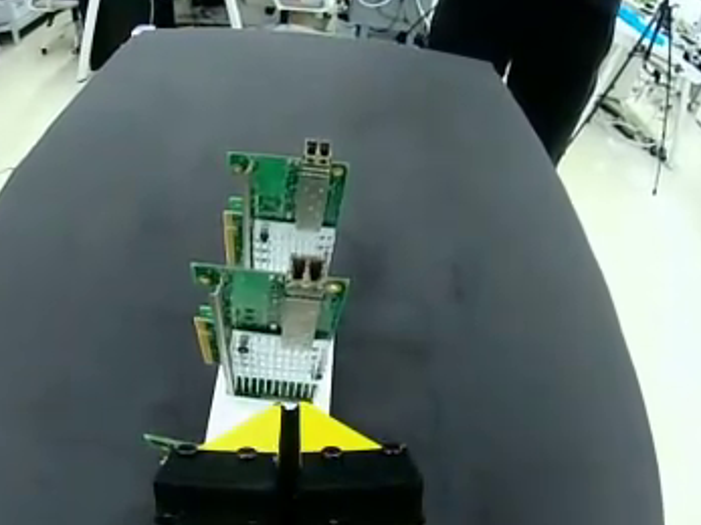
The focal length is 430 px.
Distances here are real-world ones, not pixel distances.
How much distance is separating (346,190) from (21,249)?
33.3cm

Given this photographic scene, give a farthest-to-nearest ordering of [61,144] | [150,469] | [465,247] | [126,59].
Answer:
[126,59] → [61,144] → [465,247] → [150,469]

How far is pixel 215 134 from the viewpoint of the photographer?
0.46 m

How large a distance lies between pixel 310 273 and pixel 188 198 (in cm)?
26.5

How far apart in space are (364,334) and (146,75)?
0.51 metres

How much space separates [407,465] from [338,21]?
110.09 inches

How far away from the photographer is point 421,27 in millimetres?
2270

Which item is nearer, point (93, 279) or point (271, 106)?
point (93, 279)

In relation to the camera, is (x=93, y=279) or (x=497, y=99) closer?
(x=93, y=279)

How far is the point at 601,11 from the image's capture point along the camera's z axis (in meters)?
0.68

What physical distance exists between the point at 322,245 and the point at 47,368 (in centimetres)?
23.1

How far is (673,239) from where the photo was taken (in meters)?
1.81

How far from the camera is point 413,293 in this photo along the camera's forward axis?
35.2 cm

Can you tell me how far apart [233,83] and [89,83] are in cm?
23.3

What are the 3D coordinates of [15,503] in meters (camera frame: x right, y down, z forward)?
(-0.223, 0.170, 0.189)

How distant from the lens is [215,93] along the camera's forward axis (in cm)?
51.7

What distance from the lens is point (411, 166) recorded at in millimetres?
463

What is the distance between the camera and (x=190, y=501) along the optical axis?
76 mm

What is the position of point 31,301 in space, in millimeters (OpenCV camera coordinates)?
(-272, 35, 291)

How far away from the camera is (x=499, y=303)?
0.36 m

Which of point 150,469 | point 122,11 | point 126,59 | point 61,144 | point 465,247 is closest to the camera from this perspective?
point 150,469

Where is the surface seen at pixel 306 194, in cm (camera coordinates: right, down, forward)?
(-2.4, -3.6, 22.7)

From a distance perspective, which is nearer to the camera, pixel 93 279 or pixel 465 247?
pixel 93 279
